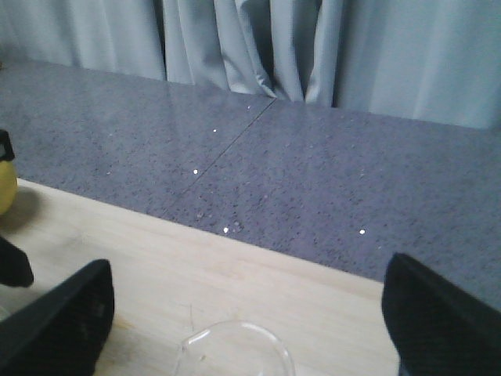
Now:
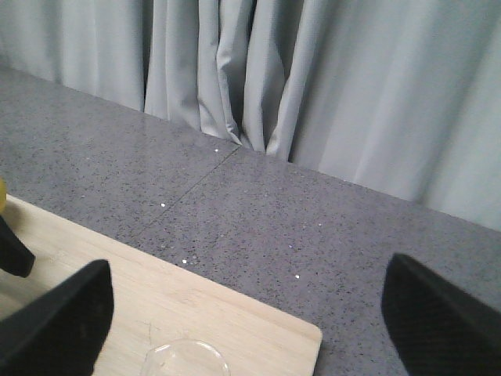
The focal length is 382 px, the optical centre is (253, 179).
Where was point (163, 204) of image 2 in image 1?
[195, 171]
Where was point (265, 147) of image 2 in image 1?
[304, 95]
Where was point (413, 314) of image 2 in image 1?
on the gripper
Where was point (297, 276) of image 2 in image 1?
[362, 232]
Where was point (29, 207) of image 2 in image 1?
[48, 191]
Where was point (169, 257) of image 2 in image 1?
[208, 227]
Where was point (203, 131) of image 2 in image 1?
[232, 89]
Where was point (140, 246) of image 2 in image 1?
[174, 218]
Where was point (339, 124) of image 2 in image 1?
[388, 51]
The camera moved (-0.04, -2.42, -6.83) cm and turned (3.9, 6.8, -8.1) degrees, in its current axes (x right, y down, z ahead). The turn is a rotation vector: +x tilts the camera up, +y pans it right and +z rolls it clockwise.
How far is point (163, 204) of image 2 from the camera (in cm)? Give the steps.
In image 1: (195, 171)
Lens distortion: small
Without the rotation = (195, 171) rotated by (-3.9, -6.8, 8.1) degrees = (148, 186)
Parallax in y = 186 − 204 = -18 px
Pixels from centre = 186 − 179 = 7 px
Depth = (focal length × move down − pixels from centre × move ahead) / parallax = (382 × (-2.42) − 7 × (-6.83)) / (-18) = (-924.44 − (-47.81)) / (-18) = -876.63 / (-18) = 48.7 cm
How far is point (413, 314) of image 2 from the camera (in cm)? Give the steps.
In image 1: it moves with the camera, so can't triangulate
Depth ≈ 8.9 cm
